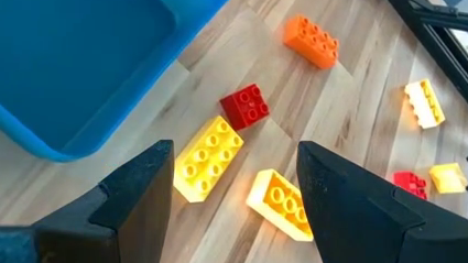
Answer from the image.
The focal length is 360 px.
Q: If a laser dot intended for the yellow block at (x=208, y=154) fell on the red-orange block at (x=311, y=42), would the dot be off to the right or left of where it should be?
A: Right
Q: If motion from the red-orange block at (x=311, y=42)'s position to the yellow block at (x=208, y=154)'s position continued one more equal step, would it end up to the left or right of the yellow block at (x=208, y=154)?
A: Left
